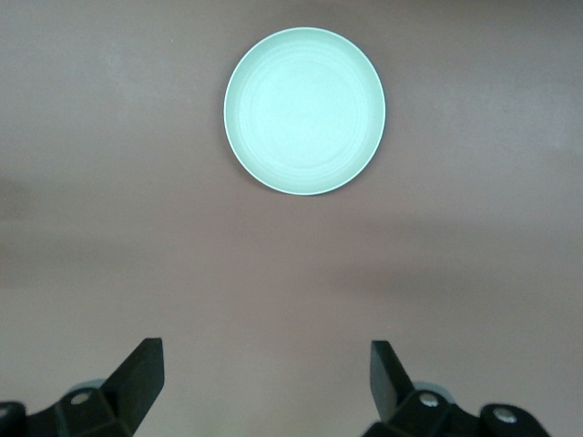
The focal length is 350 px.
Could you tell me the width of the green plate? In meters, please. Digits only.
0.224
